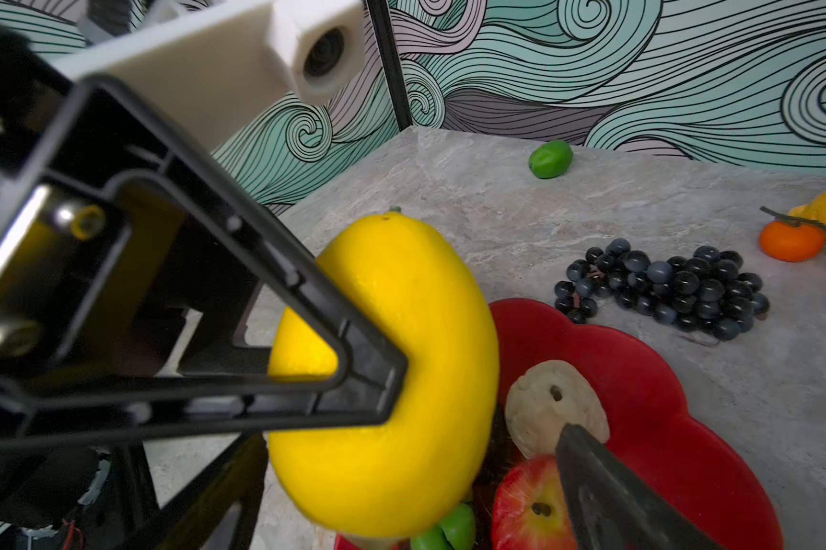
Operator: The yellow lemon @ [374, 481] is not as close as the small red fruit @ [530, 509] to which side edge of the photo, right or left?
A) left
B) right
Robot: B) right
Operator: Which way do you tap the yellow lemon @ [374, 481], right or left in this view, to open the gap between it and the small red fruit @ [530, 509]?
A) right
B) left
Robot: B) left
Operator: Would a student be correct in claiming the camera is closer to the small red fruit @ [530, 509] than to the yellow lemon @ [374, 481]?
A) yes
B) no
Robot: B) no
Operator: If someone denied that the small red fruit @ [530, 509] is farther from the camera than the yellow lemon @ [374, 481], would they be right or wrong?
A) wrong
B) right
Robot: A) wrong
